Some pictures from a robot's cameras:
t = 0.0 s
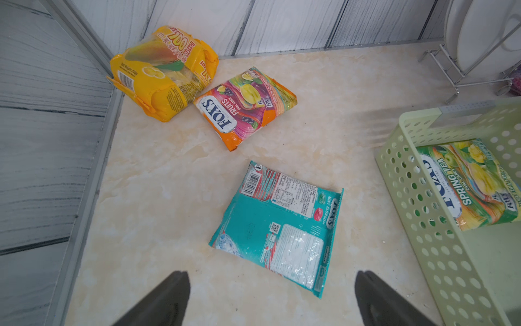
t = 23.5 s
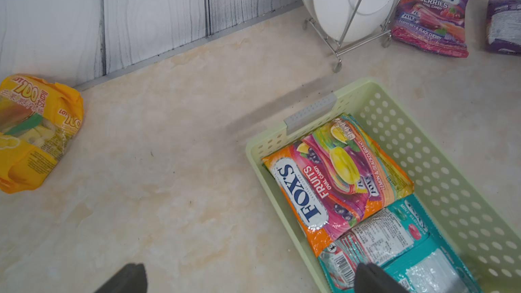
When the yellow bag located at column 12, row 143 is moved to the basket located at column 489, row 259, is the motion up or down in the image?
Down.
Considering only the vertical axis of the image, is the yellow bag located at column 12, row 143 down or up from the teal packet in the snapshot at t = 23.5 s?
Up.
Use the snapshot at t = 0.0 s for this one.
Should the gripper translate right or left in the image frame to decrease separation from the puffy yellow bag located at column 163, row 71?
Left.
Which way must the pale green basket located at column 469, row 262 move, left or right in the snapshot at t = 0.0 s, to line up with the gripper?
Left.
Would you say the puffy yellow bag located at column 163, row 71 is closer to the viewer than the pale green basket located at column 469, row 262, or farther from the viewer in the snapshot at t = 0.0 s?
Farther.
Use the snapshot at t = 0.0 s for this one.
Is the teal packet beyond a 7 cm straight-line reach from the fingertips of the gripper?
Yes.
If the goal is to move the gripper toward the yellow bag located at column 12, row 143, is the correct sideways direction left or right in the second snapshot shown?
Left.
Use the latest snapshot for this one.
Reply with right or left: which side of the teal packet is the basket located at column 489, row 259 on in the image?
Right.
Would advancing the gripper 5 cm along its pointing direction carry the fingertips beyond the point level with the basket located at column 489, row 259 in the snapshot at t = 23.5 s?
No.
